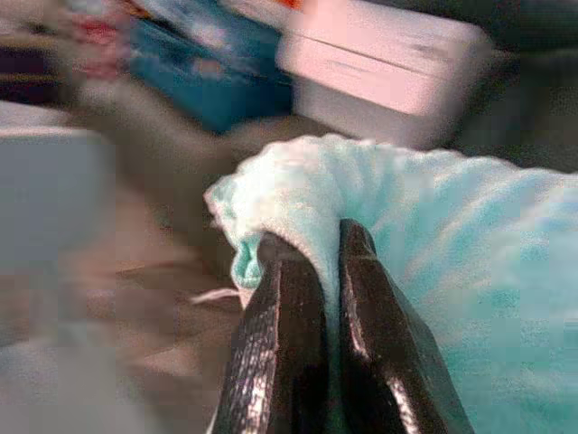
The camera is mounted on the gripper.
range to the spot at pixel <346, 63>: 83.5 cm
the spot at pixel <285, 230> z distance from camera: 8.2 cm
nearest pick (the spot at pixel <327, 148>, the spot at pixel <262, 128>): the spot at pixel <327, 148>
